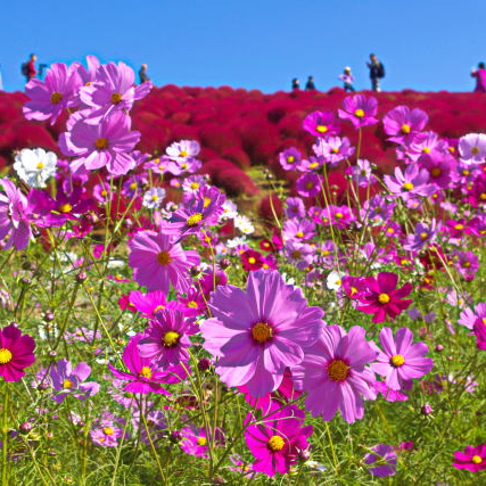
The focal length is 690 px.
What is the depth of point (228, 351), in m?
0.444
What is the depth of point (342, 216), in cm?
63.0
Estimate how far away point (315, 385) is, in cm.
45.5
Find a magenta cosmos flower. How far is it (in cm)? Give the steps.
Location: (260, 331)
Opposite edges: (225, 382), (288, 285)
Size in pixels = sqrt((288 - 225)**2 + (382 - 285)**2) = 116 px
Physical size ~ 7.5 cm
Depth = focal length * physical size / size in pixels = 690 * 7.5 / 116 = 44.6 cm
